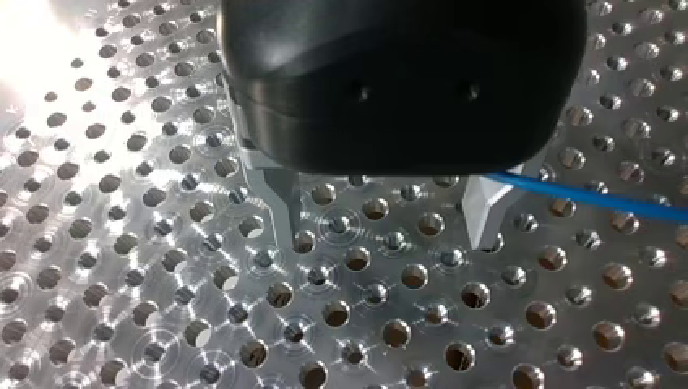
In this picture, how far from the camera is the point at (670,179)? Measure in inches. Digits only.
6.8

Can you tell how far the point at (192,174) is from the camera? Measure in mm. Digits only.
190

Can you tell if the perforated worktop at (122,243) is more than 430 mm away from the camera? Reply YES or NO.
NO

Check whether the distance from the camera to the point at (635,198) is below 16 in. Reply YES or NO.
YES

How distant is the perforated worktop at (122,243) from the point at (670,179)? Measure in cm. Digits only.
19.5

